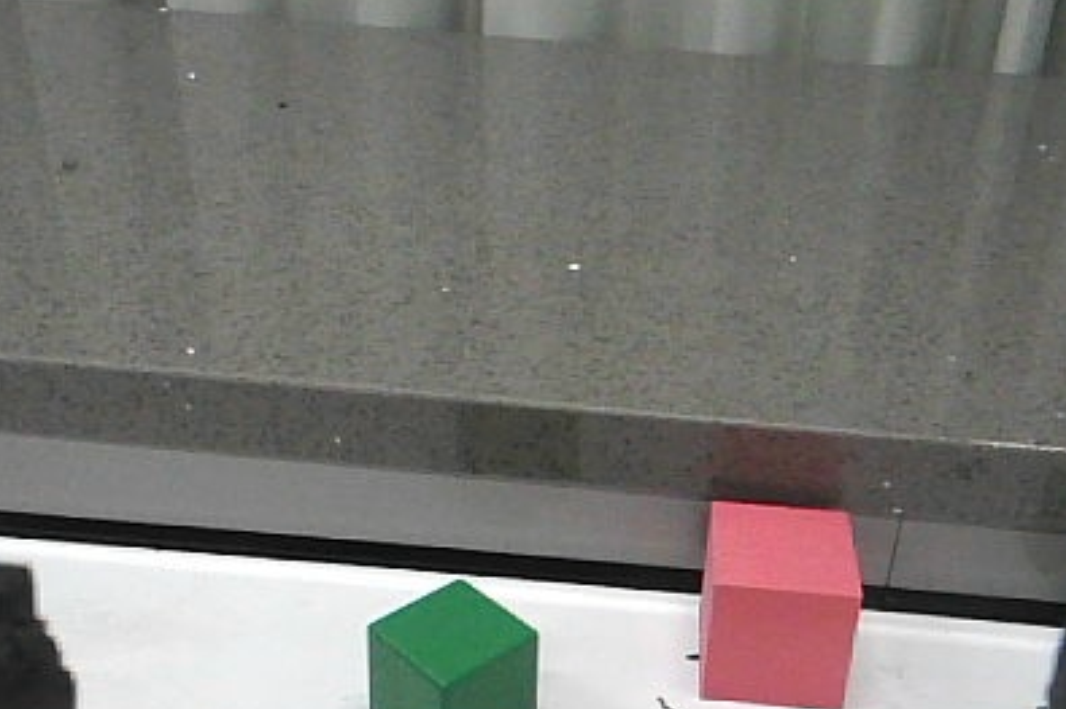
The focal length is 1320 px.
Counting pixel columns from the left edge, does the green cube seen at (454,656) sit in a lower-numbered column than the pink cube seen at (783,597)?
yes
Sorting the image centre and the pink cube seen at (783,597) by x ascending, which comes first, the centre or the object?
the centre
